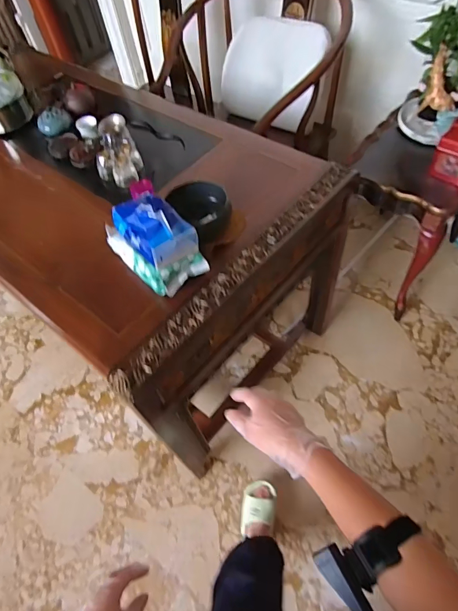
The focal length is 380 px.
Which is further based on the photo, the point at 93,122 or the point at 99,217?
the point at 93,122

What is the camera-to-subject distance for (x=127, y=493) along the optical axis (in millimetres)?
1327

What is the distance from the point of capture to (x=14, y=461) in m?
1.428

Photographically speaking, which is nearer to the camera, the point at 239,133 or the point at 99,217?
the point at 99,217

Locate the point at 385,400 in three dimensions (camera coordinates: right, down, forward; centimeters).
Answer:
(61.9, 38.3, 147.6)

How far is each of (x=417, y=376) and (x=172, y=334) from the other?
118.1 cm

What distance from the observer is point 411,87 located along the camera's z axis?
1.659 metres

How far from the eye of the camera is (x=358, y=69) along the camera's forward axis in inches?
72.32

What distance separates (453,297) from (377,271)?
367mm

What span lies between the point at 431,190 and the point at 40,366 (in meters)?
1.699

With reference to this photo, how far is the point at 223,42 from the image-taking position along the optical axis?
73.25 inches

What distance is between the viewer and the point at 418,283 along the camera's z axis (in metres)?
1.853

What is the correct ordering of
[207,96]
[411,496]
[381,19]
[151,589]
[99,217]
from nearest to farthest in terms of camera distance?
[99,217] → [151,589] → [411,496] → [381,19] → [207,96]

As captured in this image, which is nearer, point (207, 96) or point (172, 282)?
point (172, 282)

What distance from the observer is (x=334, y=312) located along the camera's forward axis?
66.89 inches

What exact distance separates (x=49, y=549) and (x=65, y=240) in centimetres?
107.3

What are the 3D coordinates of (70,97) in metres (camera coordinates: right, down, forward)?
(-0.496, -0.640, 1.258)

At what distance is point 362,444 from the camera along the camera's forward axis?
1371mm

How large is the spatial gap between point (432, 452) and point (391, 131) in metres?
1.191

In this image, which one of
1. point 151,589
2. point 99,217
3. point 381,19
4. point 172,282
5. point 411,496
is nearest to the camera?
point 172,282

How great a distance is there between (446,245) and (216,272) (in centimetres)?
165.3

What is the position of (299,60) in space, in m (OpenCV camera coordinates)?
(0.269, -0.932, 1.583)

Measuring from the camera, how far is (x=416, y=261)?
1392 millimetres
